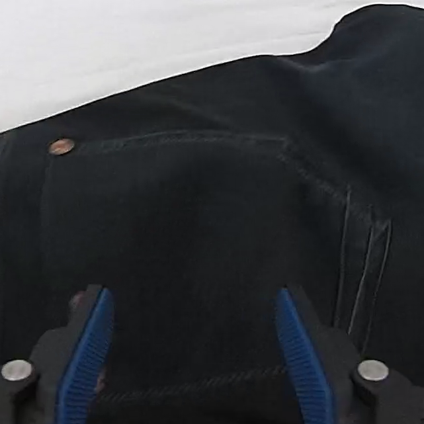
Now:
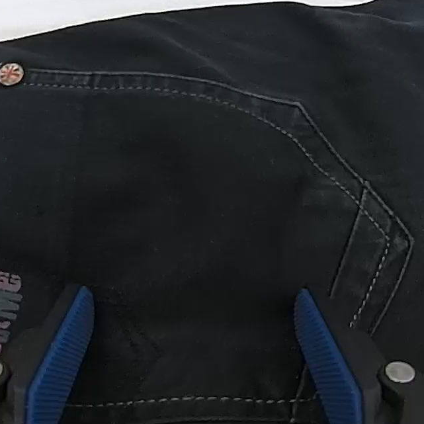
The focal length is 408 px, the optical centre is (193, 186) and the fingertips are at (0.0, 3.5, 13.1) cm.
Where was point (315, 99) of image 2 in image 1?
[299, 132]
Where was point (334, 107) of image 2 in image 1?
[313, 136]
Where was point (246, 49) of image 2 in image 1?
[237, 100]
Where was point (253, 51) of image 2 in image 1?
[242, 101]
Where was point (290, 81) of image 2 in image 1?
[275, 121]
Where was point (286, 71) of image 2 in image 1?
[271, 113]
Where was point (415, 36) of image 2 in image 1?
[372, 61]
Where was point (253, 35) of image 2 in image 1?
[240, 88]
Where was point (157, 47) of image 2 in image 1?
[170, 110]
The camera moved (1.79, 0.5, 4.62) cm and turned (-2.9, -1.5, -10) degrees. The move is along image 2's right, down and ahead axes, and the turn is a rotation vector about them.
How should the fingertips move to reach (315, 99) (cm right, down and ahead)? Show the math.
In image 1: (299, 132)
Lens distortion: too large to triangulate
Estimated depth ≈ 14.8 cm
Right of the camera ≈ 4.7 cm
Down from the camera ≈ -3.3 cm
From the fingertips = (right, down, depth) - fingertips = (4.7, -3.3, 14.8) - (0.0, 3.5, 13.1) = (4.7, -6.8, 1.7) cm
Between the fingers? no
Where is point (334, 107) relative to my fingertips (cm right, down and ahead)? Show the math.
In image 1: (313, 136)
Lens distortion: too large to triangulate
Estimated depth ≈ 14.6 cm
Right of the camera ≈ 5.3 cm
Down from the camera ≈ -3.0 cm
From the fingertips = (right, down, depth) - fingertips = (5.3, -3.0, 14.6) - (0.0, 3.5, 13.1) = (5.3, -6.5, 1.5) cm
Between the fingers? no
